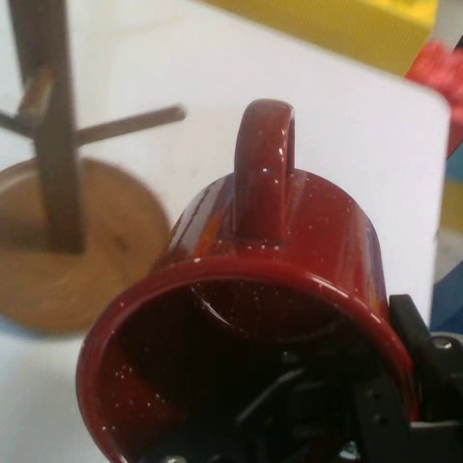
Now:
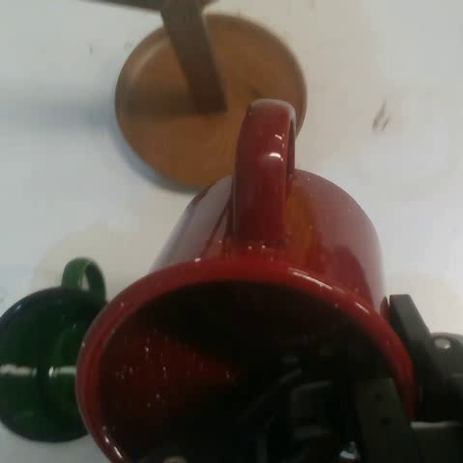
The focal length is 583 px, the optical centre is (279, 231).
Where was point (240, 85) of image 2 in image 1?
[104, 231]
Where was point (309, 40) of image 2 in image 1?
[185, 203]
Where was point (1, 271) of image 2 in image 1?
out of view
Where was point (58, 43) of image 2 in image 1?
out of view
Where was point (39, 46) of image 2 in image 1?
out of view
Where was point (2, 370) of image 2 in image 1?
out of view
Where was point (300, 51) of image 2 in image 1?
[173, 212]
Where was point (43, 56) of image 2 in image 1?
out of view
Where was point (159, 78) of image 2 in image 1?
[17, 208]
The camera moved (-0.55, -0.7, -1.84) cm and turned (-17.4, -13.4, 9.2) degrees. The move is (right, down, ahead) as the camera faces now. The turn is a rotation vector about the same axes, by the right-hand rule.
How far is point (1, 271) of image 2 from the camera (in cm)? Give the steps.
In image 1: out of view, so can't triangulate
Depth by eye ≈ 44.0 cm
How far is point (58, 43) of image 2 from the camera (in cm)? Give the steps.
In image 1: out of view, so can't triangulate
Depth by eye ≈ 48.1 cm
